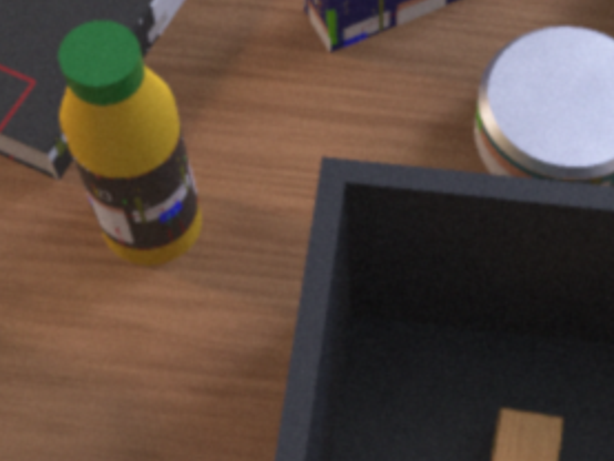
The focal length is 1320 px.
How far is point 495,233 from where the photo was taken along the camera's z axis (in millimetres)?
513

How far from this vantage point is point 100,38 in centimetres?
52.0

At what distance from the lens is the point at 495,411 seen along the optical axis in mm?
572

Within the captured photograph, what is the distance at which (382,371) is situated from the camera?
23.00 inches

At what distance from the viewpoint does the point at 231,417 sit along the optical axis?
22.85 inches

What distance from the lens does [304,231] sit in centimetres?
62.4

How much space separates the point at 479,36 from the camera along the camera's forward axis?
67.4 cm
